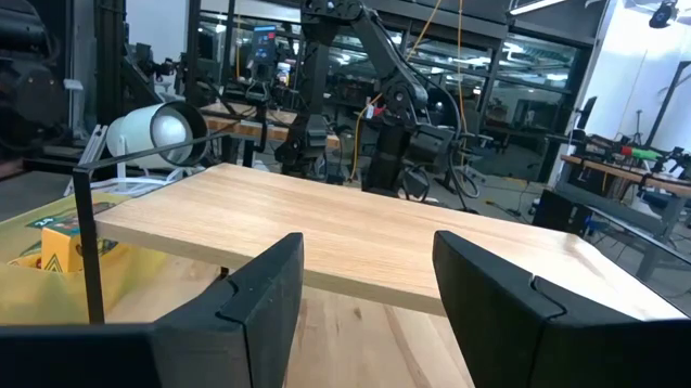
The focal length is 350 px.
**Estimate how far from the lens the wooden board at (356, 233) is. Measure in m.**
0.286

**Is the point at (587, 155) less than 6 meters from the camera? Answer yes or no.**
Yes

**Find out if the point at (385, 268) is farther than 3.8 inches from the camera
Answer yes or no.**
Yes

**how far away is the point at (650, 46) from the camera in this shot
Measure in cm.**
340.5

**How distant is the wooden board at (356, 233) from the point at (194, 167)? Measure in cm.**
43.3

